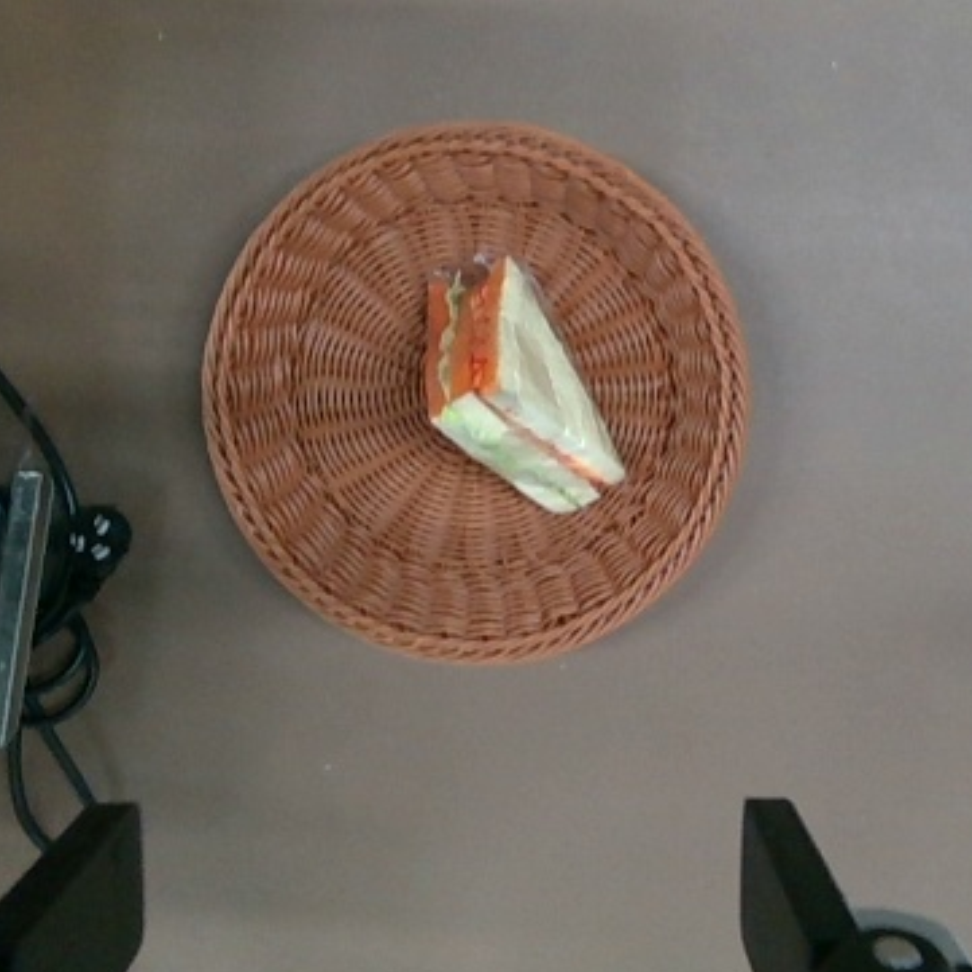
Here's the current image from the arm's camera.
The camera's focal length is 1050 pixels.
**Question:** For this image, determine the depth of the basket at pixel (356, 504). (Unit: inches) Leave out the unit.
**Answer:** 23.8

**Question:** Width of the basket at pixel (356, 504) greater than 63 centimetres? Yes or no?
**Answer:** no

